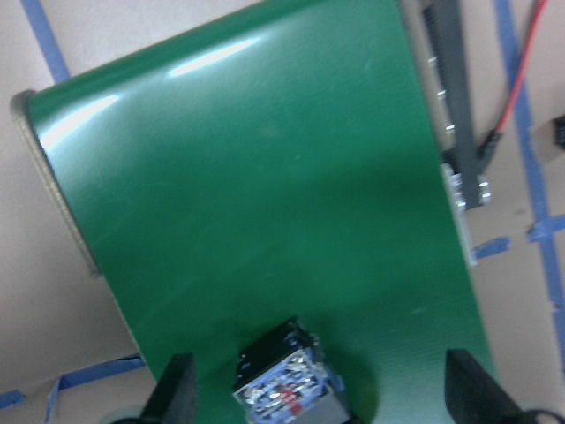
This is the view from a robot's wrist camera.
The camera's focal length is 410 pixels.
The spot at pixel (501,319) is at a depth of 10 inches.
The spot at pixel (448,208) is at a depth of 7 inches.
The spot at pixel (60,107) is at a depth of 6 inches.
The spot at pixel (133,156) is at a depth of 6 inches.
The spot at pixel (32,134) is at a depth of 6 inches.
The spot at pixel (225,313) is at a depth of 7 inches.
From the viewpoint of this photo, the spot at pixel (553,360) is 11 inches away.
